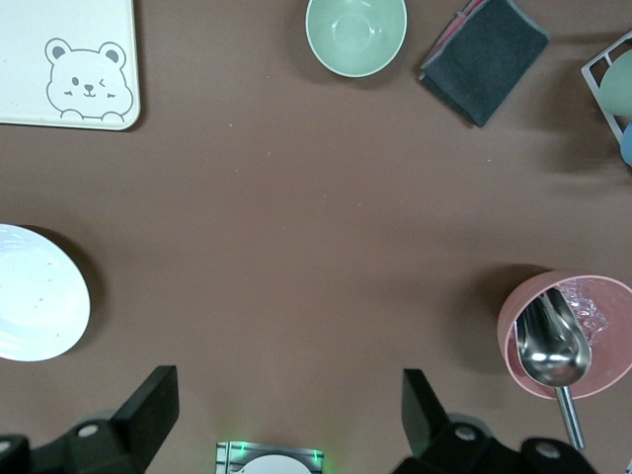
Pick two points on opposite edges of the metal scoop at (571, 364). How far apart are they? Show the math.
Physical size ≈ 8.1 cm
Edge pixels: (540, 383), (591, 354)
Size in pixels = √((591 − 540)² + (383 − 354)²) = 59 px
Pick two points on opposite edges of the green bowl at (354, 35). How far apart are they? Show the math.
Physical size ≈ 11.6 cm
Edge pixels: (308, 38), (403, 38)
Size in pixels = 403 − 308 = 95 px
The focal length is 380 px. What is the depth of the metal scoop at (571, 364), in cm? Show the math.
Distance = focal length × physical size / size in pixels = 380 × 8.1 / 59 = 52.2 cm
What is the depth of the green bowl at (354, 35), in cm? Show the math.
Distance = focal length × physical size / size in pixels = 380 × 11.6 / 95 = 46.4 cm
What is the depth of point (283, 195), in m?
0.56
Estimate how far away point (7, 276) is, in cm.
58.8
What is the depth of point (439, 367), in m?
0.65
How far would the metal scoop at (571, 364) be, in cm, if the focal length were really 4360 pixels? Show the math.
Distance = focal length × physical size / size in pixels = 4360 × 8.1 / 59 = 598.6 cm
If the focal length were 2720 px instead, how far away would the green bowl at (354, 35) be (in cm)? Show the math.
Distance = focal length × physical size / size in pixels = 2720 × 11.6 / 95 = 332.1 cm
